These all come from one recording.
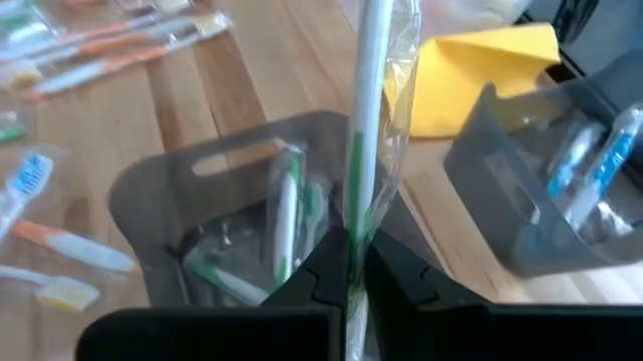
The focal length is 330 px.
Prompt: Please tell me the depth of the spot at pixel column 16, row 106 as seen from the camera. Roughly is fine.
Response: 10 inches

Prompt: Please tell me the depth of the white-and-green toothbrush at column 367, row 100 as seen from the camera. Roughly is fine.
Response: 4 inches

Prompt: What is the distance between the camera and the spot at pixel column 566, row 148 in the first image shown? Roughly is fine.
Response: 12 inches

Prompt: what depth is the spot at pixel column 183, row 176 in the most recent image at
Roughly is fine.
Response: 7 inches

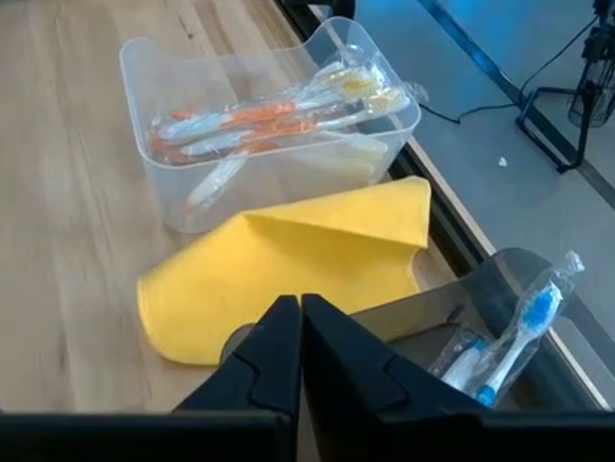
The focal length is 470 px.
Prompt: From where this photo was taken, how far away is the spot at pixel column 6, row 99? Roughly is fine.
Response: 16 inches

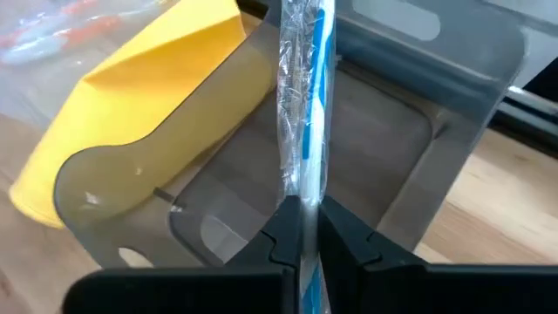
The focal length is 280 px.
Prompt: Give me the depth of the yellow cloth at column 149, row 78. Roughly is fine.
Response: 9 inches

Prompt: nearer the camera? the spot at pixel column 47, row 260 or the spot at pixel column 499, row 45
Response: the spot at pixel column 499, row 45

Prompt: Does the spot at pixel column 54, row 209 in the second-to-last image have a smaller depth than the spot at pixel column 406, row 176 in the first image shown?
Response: no

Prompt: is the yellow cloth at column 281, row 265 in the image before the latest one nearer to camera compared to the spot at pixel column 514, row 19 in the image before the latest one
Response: yes

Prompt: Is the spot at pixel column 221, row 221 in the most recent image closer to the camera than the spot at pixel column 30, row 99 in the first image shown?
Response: yes

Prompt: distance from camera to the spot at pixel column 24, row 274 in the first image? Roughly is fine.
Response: 8 inches

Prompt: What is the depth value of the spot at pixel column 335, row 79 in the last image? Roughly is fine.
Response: 9 inches

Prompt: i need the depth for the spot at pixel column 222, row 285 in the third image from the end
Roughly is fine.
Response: 8 inches

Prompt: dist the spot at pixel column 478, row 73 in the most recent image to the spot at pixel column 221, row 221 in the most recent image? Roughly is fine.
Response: 7 inches

